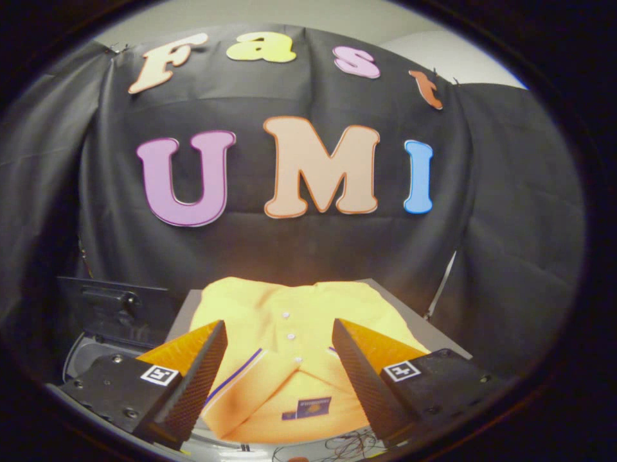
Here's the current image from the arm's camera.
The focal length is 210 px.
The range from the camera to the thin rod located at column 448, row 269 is 84 cm.
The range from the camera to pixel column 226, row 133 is 45 cm.
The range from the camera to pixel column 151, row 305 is 31 cm.
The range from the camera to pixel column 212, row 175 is 49 cm.
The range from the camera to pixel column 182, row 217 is 52 cm.
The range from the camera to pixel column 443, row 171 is 64 cm.
